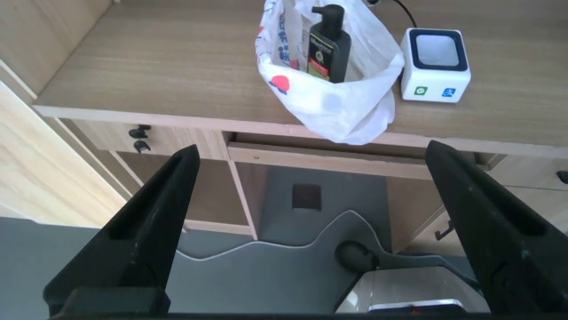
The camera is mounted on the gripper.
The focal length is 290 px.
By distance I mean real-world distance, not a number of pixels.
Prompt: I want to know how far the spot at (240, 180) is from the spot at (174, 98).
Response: 27.0 centimetres

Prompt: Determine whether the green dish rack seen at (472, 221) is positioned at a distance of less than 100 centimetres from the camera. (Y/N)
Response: green dish rack not found

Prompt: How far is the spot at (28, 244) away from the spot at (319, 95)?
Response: 130.3 centimetres

